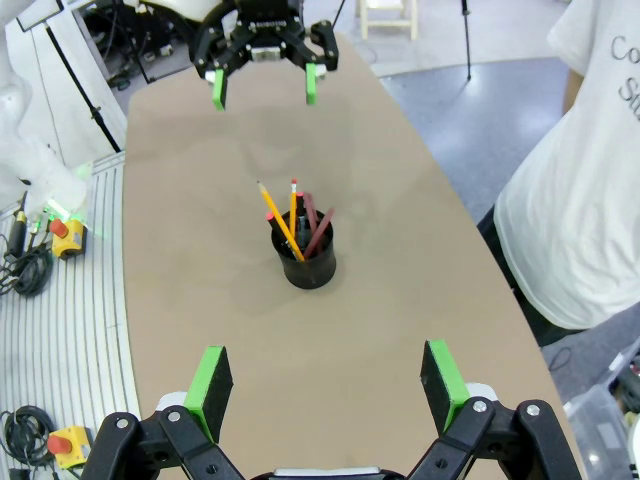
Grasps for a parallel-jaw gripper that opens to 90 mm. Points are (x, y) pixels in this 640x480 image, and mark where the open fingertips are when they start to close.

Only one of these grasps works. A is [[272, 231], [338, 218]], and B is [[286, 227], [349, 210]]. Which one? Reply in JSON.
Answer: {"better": "A", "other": "finger_hits_object"}

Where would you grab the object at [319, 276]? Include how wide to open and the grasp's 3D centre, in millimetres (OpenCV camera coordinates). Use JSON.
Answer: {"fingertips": [[274, 234], [339, 218]], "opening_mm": 90, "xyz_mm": [-18, -30, 487]}

